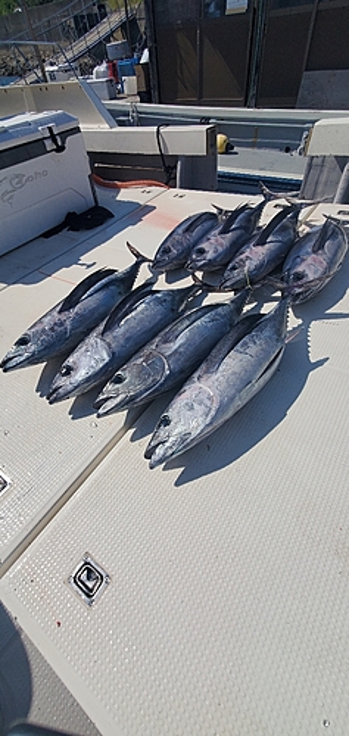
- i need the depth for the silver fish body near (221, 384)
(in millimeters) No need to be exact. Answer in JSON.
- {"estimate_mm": 1115}
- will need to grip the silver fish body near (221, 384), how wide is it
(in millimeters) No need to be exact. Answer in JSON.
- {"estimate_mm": 154}
